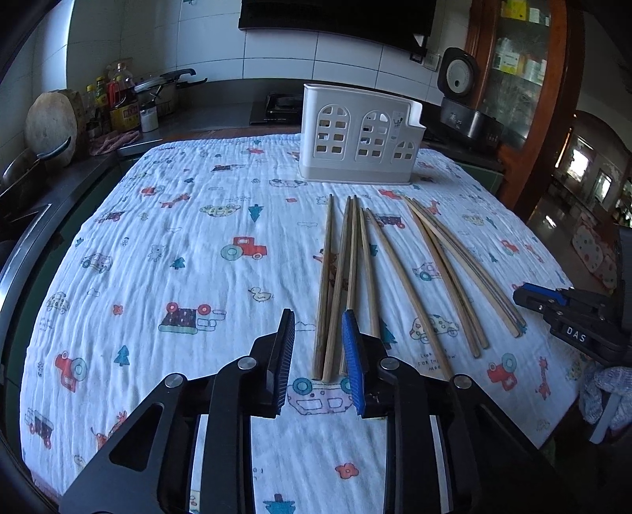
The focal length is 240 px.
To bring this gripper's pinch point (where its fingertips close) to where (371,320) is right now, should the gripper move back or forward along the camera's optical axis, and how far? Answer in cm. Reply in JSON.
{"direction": "forward", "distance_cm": 5.6}

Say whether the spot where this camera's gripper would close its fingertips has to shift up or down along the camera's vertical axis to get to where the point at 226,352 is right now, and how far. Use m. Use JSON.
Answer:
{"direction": "down", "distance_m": 0.035}

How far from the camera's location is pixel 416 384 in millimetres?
62

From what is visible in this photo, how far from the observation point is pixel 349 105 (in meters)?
0.28

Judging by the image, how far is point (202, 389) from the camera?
2.48 inches

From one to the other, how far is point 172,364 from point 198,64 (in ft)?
3.98

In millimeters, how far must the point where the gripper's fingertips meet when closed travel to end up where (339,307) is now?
66

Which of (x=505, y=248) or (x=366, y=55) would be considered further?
(x=366, y=55)

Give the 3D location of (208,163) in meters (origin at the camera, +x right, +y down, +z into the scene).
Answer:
(-0.198, -0.164, 0.382)

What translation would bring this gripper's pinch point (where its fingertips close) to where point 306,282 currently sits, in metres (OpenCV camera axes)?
(-0.011, -0.011, 0.083)

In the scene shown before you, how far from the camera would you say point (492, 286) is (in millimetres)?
229

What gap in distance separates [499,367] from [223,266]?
0.899 ft

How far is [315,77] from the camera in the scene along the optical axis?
0.94 m

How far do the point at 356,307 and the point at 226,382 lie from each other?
5.93 inches

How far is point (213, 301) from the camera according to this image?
186 mm

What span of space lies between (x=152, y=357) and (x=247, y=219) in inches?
7.10

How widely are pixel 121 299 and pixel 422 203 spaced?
0.40 m

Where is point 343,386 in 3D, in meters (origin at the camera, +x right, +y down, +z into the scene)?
(0.016, 0.089, 0.150)

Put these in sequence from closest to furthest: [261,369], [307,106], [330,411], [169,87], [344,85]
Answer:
[261,369], [330,411], [307,106], [169,87], [344,85]

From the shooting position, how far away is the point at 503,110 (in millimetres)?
826

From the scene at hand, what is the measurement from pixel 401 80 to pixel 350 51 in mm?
321

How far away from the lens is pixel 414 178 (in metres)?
0.42

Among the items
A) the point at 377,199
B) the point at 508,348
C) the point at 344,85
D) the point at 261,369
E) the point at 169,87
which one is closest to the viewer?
the point at 261,369

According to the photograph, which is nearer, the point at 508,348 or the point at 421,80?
the point at 508,348

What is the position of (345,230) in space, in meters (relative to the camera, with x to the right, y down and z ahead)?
(0.029, -0.027, 0.262)

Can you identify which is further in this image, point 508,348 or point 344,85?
point 344,85

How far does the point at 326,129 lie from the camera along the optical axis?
0.30 metres
